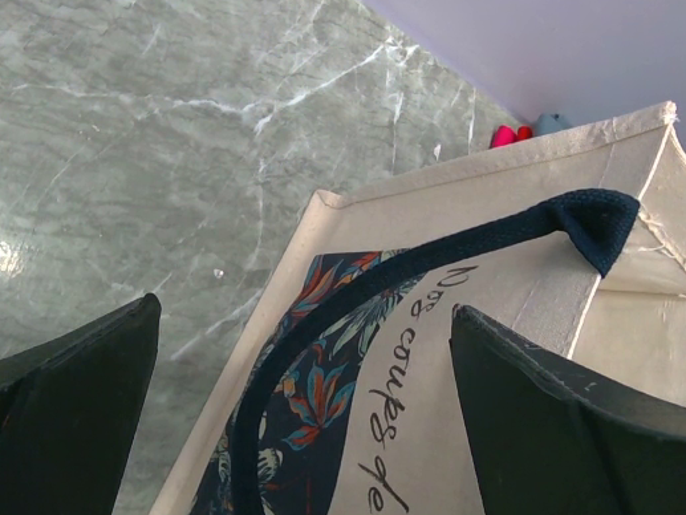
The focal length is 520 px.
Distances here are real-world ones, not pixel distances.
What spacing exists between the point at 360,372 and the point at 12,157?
237mm

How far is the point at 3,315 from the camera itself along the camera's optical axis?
28.8 centimetres

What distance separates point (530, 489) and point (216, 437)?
292 millimetres

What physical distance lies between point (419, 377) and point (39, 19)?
306mm

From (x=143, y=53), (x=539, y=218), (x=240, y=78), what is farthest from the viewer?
(x=240, y=78)

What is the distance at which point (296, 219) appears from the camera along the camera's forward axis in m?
0.408

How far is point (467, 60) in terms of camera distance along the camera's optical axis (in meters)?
0.515

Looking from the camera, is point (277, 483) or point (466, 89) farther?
point (466, 89)

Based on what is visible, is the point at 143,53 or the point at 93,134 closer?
the point at 93,134

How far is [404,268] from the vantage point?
224 mm

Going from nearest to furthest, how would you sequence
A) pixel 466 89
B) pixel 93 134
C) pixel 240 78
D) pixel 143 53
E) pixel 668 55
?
1. pixel 93 134
2. pixel 143 53
3. pixel 240 78
4. pixel 668 55
5. pixel 466 89

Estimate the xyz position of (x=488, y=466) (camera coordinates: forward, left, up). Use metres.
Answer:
(0.117, -0.032, -0.047)

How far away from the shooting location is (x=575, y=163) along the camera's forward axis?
0.238 meters

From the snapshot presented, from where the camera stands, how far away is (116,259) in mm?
326

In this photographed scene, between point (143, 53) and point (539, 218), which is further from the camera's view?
point (143, 53)

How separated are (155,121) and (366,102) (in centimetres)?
19.0

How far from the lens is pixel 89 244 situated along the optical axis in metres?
0.318

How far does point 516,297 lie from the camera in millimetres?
192

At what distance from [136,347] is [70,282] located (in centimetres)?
21.3

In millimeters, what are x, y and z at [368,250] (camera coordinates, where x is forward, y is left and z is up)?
(328, -16, 5)

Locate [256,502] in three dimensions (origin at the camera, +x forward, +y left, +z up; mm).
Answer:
(225, 38, -107)

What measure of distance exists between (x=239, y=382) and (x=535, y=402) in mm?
301

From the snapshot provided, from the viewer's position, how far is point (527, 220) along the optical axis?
0.195 metres
